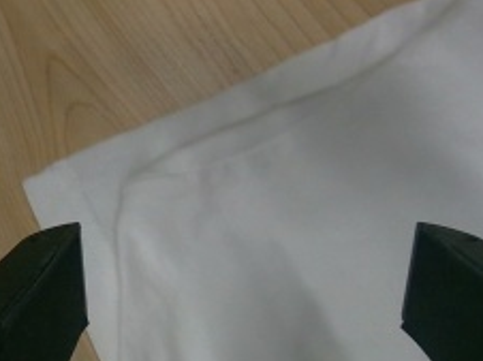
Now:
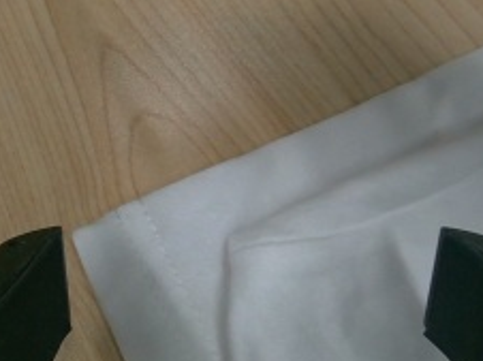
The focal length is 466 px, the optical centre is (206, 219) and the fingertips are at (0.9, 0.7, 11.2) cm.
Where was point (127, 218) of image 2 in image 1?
[58, 170]
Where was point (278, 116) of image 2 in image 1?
[168, 101]
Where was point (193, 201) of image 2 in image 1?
[104, 158]
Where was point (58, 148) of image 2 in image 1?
[16, 129]
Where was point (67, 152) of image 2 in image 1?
[22, 131]
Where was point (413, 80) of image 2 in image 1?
[264, 72]
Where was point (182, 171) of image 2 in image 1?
[98, 139]
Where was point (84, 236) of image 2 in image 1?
[30, 182]
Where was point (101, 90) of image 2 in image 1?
[46, 89]
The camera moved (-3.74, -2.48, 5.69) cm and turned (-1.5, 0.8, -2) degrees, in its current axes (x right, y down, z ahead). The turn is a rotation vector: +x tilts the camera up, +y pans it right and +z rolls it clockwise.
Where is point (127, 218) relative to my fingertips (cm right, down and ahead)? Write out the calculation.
Same point in image 1: (58, 170)
Lens distortion: small
Without the rotation = (58, 170) rotated by (1.5, -0.8, 2) degrees = (52, 152)
Parallax in x = 52 - 127 = -75 px
Pixels from centre = 52 - 206 = -154 px
Depth = (focal length * move right - pixels from centre * move ahead) / parallax = (466 * (-3.74) - (-154) * 5.69) / (-75) = (-1742.84 - (-876.26)) / (-75) = -866.58 / (-75) = 11.6 cm
Right of the camera = (x - centre x) * depth / focal length = (127 - 206) * 11.6 / 466 = -2.0 cm
Down from the camera = (y - centre y) * depth / focal length = (218 - 219) * 11.6 / 466 = 0.0 cm
From the fingertips = (right, down, depth) - fingertips = (-2.0, 0.0, 11.6) - (0.9, 0.7, 11.2) = (-2.9, -0.7, 0.4) cm
Between the fingers? maybe
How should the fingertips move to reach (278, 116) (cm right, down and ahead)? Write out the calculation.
Same point in image 1: (168, 101)
Lens distortion: small
Without the rotation = (168, 101) rotated by (1.5, -0.8, 2) degrees = (166, 86)
Parallax in x = 166 - 278 = -112 px
Pixels from centre = 166 - 206 = -40 px
Depth = (focal length * move right - pixels from centre * move ahead) / parallax = (466 * (-3.74) - (-40) * 5.69) / (-112) = (-1742.84 - (-227.6)) / (-112) = -1515.24 / (-112) = 13.5 cm
Right of the camera = (x - centre x) * depth / focal length = (278 - 206) * 13.5 / 466 = 2.1 cm
Down from the camera = (y - centre y) * depth / focal length = (116 - 219) * 13.5 / 466 = -3.0 cm
From the fingertips = (right, down, depth) - fingertips = (2.1, -3.0, 13.5) - (0.9, 0.7, 11.2) = (1.2, -3.7, 2.3) cm
Between the fingers? no
